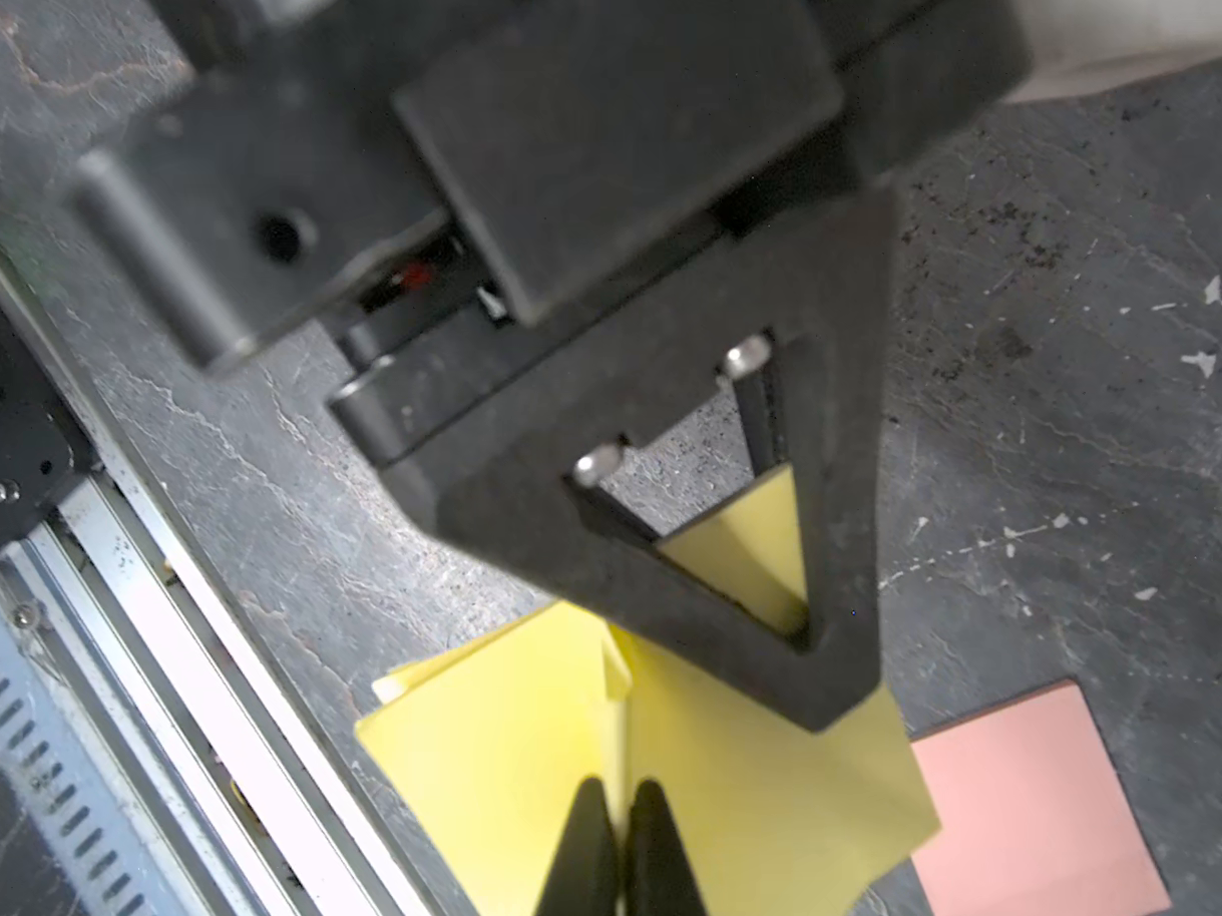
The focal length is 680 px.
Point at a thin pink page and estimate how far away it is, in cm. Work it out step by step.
Position in the image: (1036, 867)
Edges: (918, 873), (1123, 791)
Size in the image = sqrt((1123 - 918)^2 + (873 - 791)^2) = 221 px
True size ≈ 7.8 cm
Depth = focal length * true size / size in the image = 680 * 7.8 / 221 = 24.0 cm
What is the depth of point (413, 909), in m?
0.28
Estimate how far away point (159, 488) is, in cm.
30.3
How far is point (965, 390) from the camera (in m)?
0.26
